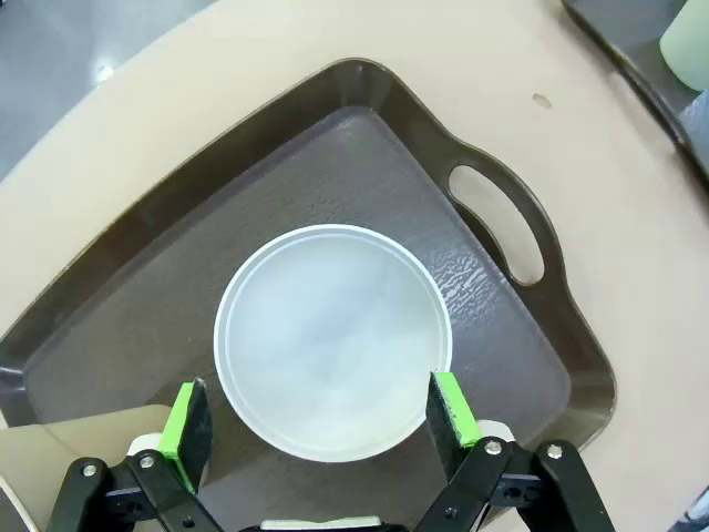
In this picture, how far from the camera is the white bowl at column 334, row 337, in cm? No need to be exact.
Roughly 22cm from the viewpoint.
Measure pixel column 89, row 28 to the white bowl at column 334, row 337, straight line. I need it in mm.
About 396mm.
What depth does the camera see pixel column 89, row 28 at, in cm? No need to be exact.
30cm, roughly.
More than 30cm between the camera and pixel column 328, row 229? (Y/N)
N.
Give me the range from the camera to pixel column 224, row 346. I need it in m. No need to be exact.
I'd say 0.19m.
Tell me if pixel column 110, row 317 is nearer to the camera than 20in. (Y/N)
Y.
